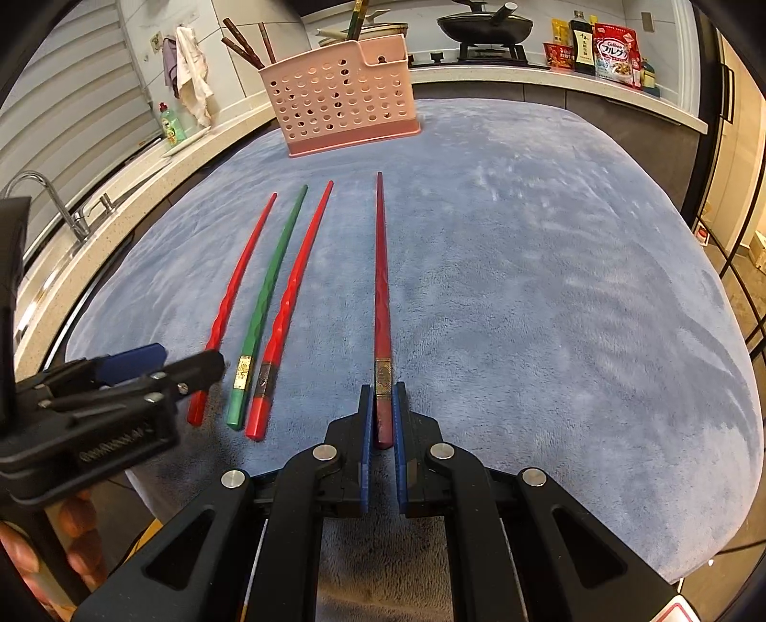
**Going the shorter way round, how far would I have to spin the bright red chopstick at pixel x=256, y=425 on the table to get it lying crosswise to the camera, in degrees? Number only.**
80

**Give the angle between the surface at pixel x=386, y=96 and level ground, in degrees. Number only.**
89

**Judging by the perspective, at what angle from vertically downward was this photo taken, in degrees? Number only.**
41

